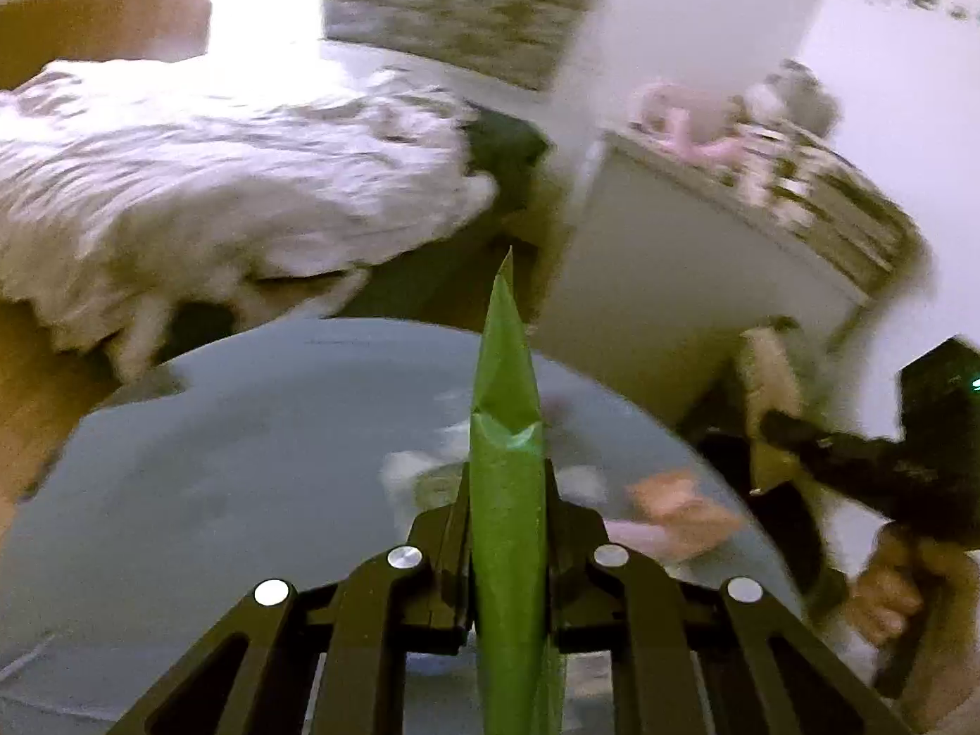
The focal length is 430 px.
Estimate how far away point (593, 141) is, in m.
1.602
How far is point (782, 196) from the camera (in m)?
0.703
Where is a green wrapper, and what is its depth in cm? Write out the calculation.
Pixel: (506, 462)
Endpoints: (469, 537), (548, 533)
Span in pixels = √((548 - 469)² + (537 - 533)²) = 79 px
True span ≈ 1.5 cm
Depth = focal length × true span / span in pixels = 430 × 1.5 / 79 = 8.2 cm
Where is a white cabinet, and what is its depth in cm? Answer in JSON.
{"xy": [674, 279], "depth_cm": 69.9}
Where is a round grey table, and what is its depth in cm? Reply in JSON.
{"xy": [202, 462], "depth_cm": 19.8}
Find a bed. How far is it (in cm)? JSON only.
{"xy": [188, 181], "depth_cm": 37.1}
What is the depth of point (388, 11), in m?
1.378
